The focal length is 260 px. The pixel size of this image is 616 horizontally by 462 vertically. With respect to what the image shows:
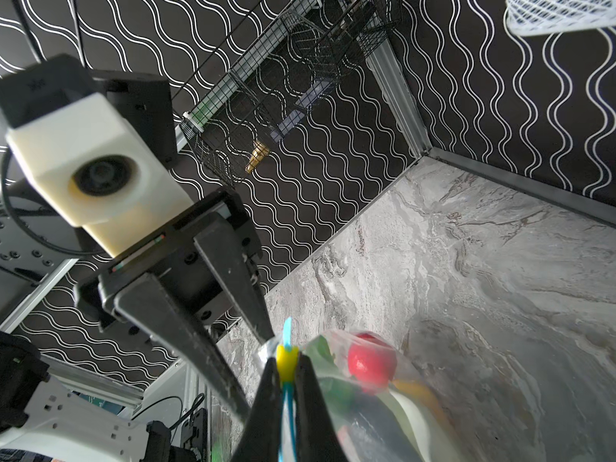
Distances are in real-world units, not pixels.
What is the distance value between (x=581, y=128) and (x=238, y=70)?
1.629 feet

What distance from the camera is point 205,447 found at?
504 mm

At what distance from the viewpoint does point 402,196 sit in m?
0.586

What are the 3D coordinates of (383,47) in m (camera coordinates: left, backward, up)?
(-0.147, -0.518, 0.343)

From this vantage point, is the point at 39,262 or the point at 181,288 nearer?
the point at 181,288

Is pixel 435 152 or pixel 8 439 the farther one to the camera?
pixel 435 152

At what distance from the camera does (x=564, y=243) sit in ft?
1.203

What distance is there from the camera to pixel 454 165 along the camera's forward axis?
1.893 ft

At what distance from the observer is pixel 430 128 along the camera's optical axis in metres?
0.613

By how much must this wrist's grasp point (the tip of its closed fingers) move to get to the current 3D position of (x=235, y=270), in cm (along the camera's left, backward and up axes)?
(2.9, -3.6, 2.9)

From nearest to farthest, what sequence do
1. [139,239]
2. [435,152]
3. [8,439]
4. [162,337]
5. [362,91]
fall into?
[162,337]
[139,239]
[8,439]
[362,91]
[435,152]

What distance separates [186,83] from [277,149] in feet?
0.685

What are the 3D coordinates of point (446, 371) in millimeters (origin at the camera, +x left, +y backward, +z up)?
(-180, -359, -172)

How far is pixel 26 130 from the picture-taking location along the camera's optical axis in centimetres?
6.7

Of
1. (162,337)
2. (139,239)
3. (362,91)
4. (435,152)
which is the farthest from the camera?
(435,152)

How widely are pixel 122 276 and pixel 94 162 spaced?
0.064 m

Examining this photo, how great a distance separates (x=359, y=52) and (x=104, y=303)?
596 millimetres

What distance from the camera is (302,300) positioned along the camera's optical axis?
0.585 m

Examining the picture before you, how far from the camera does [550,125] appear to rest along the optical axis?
0.379m

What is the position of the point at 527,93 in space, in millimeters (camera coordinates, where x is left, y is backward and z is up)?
(-298, -373, 177)

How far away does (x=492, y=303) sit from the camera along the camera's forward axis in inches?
14.73

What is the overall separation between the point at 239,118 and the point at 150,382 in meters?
0.757

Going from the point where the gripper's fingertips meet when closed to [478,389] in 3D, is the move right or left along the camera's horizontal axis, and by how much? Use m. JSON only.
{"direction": "right", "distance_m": 0.211}

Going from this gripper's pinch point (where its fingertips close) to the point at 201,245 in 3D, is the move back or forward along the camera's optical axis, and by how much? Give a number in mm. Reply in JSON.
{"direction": "forward", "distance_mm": 39}

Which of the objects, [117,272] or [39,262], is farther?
[39,262]

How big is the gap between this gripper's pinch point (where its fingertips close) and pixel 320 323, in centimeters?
44.4
